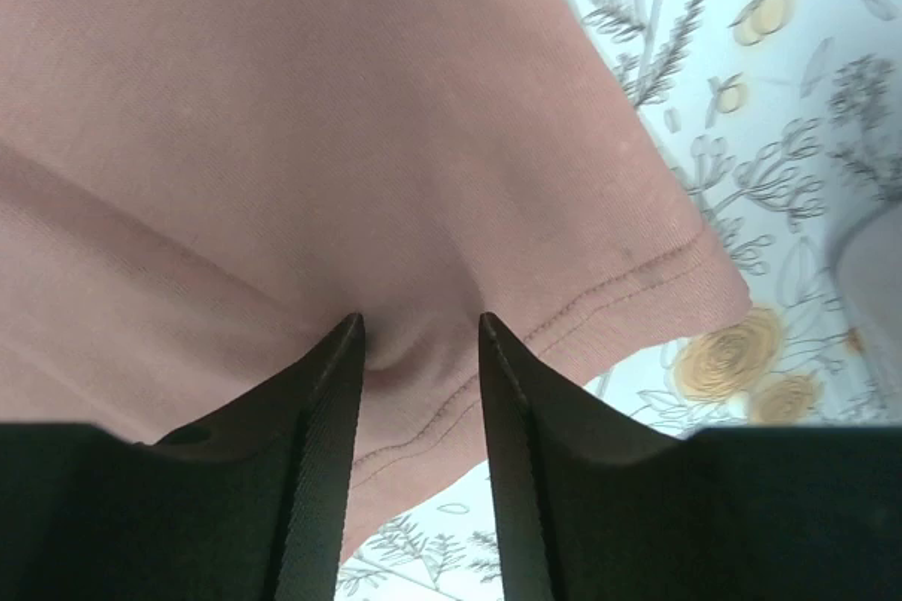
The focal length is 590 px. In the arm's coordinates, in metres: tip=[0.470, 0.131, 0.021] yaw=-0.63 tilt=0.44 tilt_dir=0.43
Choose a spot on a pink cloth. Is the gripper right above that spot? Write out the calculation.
Pink cloth: pixel (254, 115)
Going straight down, the gripper lands at: (416, 316)
Error right in the image: about -0.034 m
Error up in the image: about 0.055 m
Image right, in the arm's axes = (cos(yaw), sin(yaw)) = (cos(-0.63), sin(-0.63)) = (0.808, -0.589)
Image up, in the arm's axes = (-sin(yaw), cos(yaw)) = (0.589, 0.808)
Move = error right * image right + error up * image up = -0.034 * (0.808, -0.589) + 0.055 * (0.589, 0.808) = (0.005, 0.064) m
Target = tip + move = (0.470, 0.131) + (0.005, 0.064) = (0.475, 0.195) m
Length of the move = sqrt(0.005^2 + 0.064^2) = 0.064 m
Lined up (within 0.02 m)? 0.064 >= 0.02, so no
